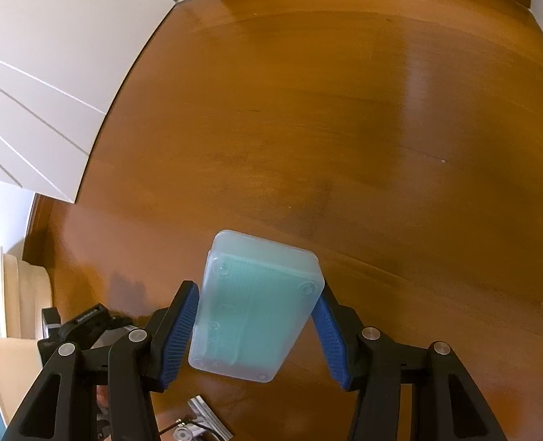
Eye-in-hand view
(1) Could you check if the spot at (339,44) is closer to the camera than 5.3 inches? (yes/no)
Solution: No.
(2) If I'm looking through this camera, how far away is the spot at (295,360), in inches?
Solution: 8.0 inches.
(3) camera distance: the spot at (242,5) less than the spot at (195,12)? (yes/no)
Solution: Yes.
(4) What's the as-the-crow-flies distance from the spot at (404,48) to the spot at (242,5), in inches?
Solution: 13.2 inches.
(5) Depth check: is the spot at (404,48) in front of the spot at (173,22) from the camera's point of view? (yes/no)
Solution: Yes.
